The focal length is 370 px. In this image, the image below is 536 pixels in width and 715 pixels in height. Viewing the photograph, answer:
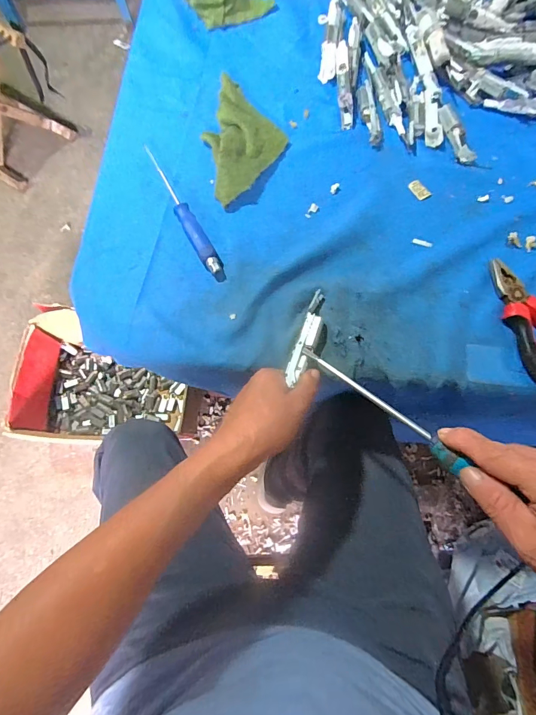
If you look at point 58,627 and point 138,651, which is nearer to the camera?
point 58,627

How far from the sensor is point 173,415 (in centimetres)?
98.4

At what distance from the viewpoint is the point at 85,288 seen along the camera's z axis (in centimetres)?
39.9

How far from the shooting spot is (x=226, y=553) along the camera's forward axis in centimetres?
45.4

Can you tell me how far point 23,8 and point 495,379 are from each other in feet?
6.369

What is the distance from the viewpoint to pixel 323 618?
0.405 meters

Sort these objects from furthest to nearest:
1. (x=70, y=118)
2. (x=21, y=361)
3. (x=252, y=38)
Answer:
1. (x=70, y=118)
2. (x=21, y=361)
3. (x=252, y=38)

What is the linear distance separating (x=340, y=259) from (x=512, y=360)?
21.0 centimetres

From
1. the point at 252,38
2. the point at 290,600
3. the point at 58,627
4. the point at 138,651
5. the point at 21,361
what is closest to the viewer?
the point at 58,627

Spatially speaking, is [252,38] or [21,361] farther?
[21,361]

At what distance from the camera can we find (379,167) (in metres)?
0.458

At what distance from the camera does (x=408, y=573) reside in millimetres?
424

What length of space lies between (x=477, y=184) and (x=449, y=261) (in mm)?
118

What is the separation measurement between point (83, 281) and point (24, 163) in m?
1.146

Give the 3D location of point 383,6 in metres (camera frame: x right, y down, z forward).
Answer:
(0.157, -0.478, 0.511)

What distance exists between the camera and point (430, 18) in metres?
0.481

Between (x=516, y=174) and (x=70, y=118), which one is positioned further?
(x=70, y=118)

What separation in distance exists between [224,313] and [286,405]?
0.428 feet

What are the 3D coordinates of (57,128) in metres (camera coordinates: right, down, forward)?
(-0.683, -0.741, 1.211)

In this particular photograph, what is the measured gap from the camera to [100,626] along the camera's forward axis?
0.242 m

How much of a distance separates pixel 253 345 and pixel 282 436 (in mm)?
111

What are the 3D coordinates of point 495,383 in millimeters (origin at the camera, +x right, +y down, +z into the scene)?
(234, 27, 385)

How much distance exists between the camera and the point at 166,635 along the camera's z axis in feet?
1.295
